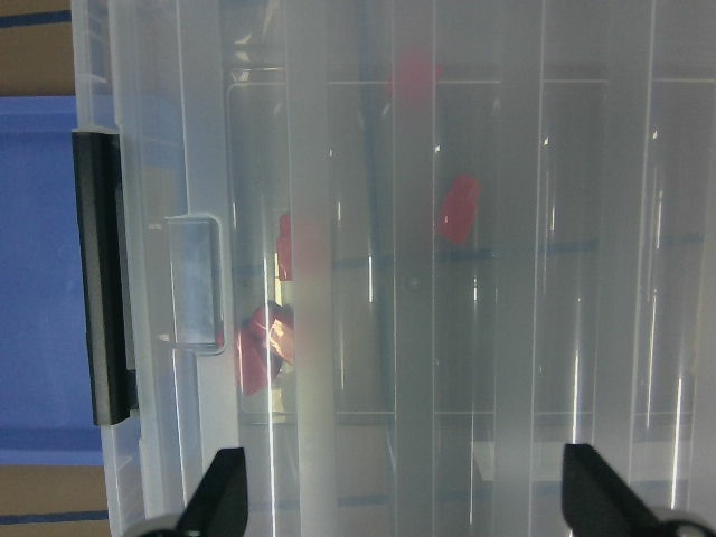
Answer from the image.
- How far does the camera sit from the spot at column 60, row 434, in m? Return JSON.
- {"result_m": 0.496}
- Q: distance between the spot at column 119, row 384 and the spot at column 109, row 201, in m? Return JSON.
- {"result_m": 0.111}
- Tell me how far into the scene the spot at column 119, row 384 sits, measured from the camera. Give it in m. Return JSON.
- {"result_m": 0.317}
- In terms of distance from the camera, does the spot at column 40, row 437 exceed the spot at column 184, row 515? Return JSON.
- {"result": true}
- I'm trying to figure out if the spot at column 109, row 201 or the spot at column 78, row 460 is closer to the camera. Which? Return JSON.
- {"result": "spot at column 109, row 201"}
- please estimate depth for the spot at column 612, row 514
Give it in m. Return JSON.
- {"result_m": 0.115}
